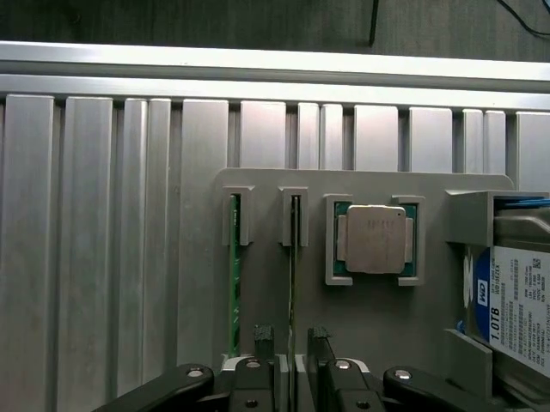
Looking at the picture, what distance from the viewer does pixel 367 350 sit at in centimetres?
22.7

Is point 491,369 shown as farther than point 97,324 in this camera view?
No

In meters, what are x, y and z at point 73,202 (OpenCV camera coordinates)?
(-0.136, -0.005, 0.227)

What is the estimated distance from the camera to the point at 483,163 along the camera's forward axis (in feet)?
0.793

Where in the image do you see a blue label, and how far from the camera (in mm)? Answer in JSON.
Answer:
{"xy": [483, 296], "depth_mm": 204}

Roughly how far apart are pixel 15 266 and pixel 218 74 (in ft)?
0.623

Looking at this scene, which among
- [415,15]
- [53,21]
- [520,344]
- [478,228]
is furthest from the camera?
[415,15]

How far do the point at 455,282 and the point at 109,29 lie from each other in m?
1.216

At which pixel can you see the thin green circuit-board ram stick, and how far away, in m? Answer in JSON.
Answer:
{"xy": [294, 258], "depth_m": 0.200}

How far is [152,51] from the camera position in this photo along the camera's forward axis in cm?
23.3

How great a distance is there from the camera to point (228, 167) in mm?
234

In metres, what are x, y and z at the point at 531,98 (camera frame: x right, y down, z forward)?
(0.189, -0.082, 0.245)

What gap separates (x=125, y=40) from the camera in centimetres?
105.7

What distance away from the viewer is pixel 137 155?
9.07 inches

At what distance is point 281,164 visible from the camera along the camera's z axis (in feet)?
0.766

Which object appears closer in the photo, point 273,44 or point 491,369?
point 491,369

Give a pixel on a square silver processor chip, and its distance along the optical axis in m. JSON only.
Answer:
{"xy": [375, 239], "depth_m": 0.214}

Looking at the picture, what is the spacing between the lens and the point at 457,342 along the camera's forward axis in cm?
21.9

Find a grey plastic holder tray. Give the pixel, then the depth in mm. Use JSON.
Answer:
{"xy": [369, 325], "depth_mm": 228}

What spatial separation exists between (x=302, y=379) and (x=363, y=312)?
0.060m

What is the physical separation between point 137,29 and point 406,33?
88.2 centimetres
